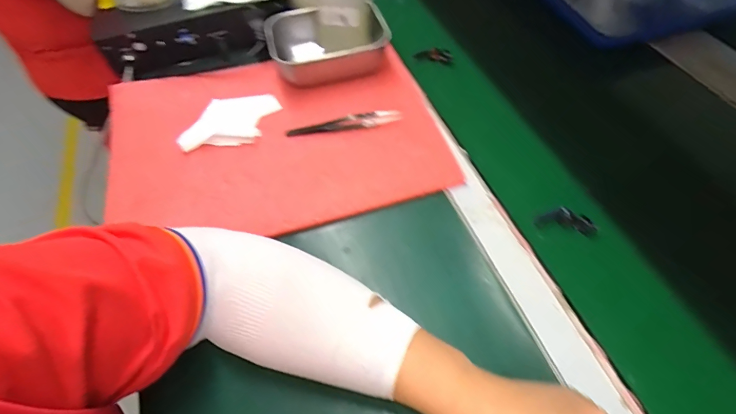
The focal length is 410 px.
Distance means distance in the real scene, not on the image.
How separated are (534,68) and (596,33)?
28.5cm

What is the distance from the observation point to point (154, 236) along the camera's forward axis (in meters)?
0.26

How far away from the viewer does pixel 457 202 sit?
0.38 meters

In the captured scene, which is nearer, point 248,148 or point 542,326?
point 542,326

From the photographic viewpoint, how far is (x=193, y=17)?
48.9 centimetres

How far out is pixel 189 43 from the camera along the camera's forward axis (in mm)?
508

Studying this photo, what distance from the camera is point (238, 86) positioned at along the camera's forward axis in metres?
0.49

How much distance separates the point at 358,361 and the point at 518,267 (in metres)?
0.16

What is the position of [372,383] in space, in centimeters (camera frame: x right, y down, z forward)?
(0.3, 11.8, 27.1)

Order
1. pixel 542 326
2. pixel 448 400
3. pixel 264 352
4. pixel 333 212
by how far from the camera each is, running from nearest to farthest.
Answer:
1. pixel 448 400
2. pixel 264 352
3. pixel 542 326
4. pixel 333 212

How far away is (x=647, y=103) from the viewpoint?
788mm

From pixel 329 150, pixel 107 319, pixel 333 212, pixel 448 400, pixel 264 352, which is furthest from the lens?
pixel 329 150

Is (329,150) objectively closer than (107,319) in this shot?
No

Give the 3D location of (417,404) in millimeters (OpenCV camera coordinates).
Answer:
(32, 127, 262)

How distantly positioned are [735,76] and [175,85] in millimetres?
678

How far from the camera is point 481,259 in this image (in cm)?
34.2

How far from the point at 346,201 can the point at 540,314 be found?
19.6cm

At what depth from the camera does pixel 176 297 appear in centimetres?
25.4

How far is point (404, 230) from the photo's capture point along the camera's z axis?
37.3cm

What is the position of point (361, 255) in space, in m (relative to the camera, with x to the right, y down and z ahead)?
(-0.006, 0.044, 0.368)

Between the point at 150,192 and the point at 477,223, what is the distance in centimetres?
32.9

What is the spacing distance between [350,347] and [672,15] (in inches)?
22.91

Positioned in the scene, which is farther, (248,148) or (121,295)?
(248,148)
